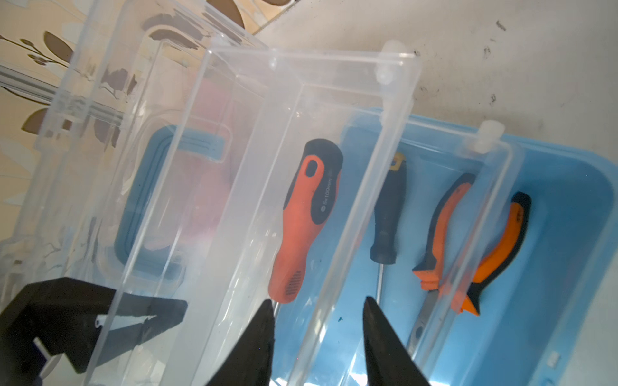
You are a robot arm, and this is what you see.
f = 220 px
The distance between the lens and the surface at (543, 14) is 18cm.
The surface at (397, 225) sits 21cm from the camera.
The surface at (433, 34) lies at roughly 23cm from the camera.
